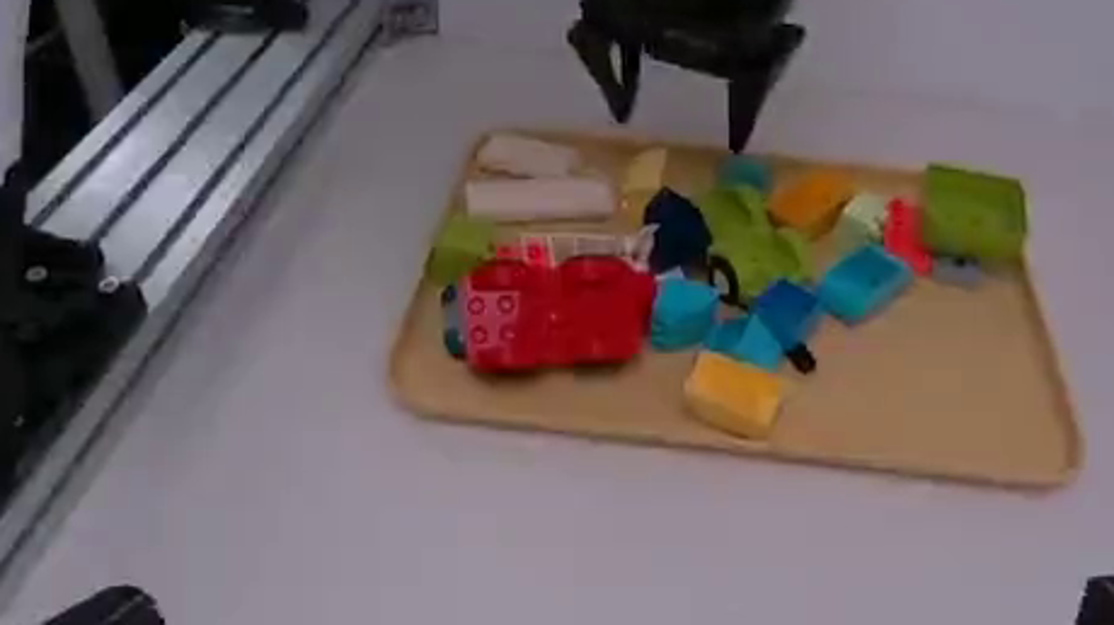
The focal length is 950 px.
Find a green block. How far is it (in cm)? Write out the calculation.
Location: (969, 209)
Endpoints: (924, 207), (1024, 221)
Size in pixels = √((1024 - 924)² + (221 - 207)²) = 101 px
True size ≈ 6.2 cm
Distance from the camera = focal length × true size / size in pixels = 950 × 6.2 / 101 = 58.3 cm
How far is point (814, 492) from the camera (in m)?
0.487
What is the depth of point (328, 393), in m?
0.516
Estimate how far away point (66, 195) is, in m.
0.570
